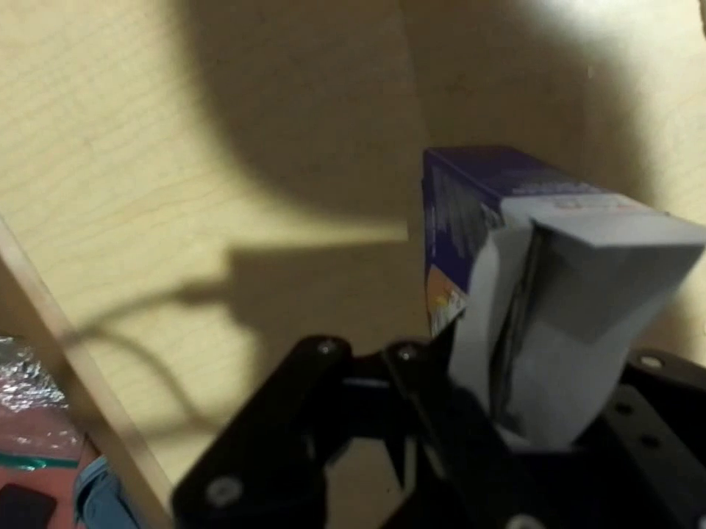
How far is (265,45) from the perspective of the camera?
0.833 feet

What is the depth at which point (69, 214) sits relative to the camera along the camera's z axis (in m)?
0.29

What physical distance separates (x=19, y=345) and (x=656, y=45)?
688 millimetres

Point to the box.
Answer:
(460,213)

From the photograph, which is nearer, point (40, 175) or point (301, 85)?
point (301, 85)

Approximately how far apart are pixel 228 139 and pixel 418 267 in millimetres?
114

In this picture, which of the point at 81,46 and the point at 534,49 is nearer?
the point at 534,49

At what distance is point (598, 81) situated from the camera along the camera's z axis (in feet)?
0.78

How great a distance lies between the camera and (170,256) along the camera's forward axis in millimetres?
292

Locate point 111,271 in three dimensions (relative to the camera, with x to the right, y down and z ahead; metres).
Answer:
(-0.130, 0.004, 0.300)

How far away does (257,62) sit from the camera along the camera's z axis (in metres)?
0.26

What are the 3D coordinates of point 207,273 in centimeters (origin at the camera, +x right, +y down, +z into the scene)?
(-7.7, 0.5, 29.2)

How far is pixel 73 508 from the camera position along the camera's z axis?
0.63 metres

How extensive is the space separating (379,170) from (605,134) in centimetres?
10.7

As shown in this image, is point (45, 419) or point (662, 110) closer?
point (662, 110)

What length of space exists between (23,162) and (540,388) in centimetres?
28.8

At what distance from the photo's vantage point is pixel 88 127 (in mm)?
278

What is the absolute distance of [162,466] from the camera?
33.5 cm
